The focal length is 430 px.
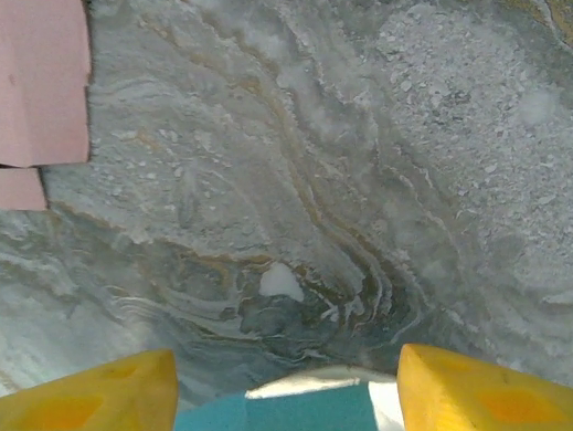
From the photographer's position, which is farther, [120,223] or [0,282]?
[0,282]

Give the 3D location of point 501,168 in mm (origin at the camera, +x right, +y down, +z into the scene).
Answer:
(82, -18, 165)

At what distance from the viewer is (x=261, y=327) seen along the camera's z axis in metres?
0.211

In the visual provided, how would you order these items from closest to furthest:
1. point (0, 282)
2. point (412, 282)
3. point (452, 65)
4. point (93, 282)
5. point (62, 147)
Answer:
1. point (452, 65)
2. point (412, 282)
3. point (62, 147)
4. point (93, 282)
5. point (0, 282)

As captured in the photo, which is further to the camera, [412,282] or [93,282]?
[93,282]

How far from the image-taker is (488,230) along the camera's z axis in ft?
0.559

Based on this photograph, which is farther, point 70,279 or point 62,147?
point 70,279

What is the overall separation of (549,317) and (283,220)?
0.376ft

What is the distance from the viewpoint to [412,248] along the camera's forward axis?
18.1cm

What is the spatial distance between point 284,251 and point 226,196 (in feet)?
0.122

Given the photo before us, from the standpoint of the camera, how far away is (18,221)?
0.810ft

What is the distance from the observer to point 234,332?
21.6 centimetres

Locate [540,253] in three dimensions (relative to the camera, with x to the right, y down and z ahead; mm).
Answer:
(98, 15, 167)

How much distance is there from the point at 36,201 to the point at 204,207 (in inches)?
4.07

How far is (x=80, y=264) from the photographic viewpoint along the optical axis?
0.239 metres

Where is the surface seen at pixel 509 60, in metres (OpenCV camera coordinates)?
(0.082, -0.057, 0.156)

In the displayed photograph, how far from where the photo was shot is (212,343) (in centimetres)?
22.2

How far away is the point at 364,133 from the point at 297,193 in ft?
0.129

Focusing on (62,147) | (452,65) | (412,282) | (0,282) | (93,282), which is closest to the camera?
(452,65)

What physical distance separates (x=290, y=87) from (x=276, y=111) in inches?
0.46

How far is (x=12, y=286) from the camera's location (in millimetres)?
259

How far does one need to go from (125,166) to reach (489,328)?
0.184 meters

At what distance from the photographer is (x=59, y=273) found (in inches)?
9.64
